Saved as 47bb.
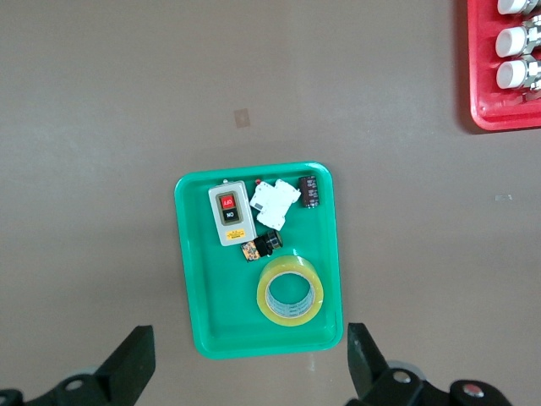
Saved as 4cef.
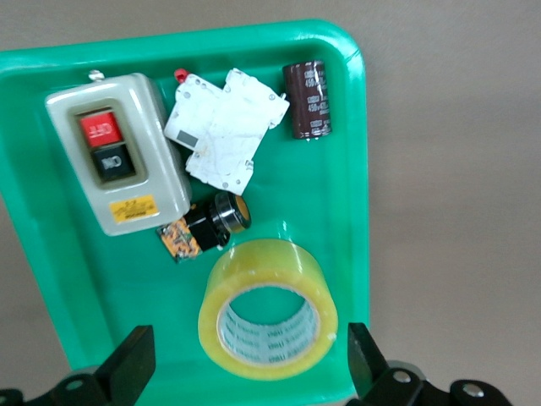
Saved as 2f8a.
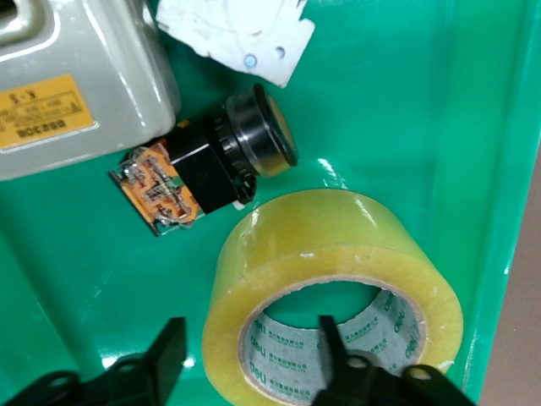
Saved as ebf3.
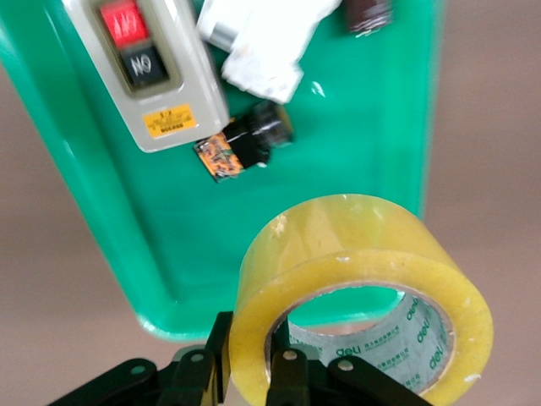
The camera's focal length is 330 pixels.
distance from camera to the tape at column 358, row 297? 12.9 inches
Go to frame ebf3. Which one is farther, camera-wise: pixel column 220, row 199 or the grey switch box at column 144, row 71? pixel column 220, row 199
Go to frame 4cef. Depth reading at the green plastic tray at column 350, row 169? 9.6 inches
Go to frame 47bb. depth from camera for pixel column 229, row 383 24.4 inches
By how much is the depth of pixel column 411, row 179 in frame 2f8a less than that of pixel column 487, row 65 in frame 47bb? 15.0 inches
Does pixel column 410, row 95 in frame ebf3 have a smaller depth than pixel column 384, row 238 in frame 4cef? yes
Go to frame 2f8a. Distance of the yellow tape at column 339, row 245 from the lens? 4.6 inches
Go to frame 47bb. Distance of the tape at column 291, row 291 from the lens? 23.4 inches
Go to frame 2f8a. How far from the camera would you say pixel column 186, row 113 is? 5.4 inches
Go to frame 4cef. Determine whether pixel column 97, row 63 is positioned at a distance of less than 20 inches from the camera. yes
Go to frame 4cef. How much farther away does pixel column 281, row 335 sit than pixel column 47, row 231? 2.1 inches
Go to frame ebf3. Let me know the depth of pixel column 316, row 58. 8.8 inches
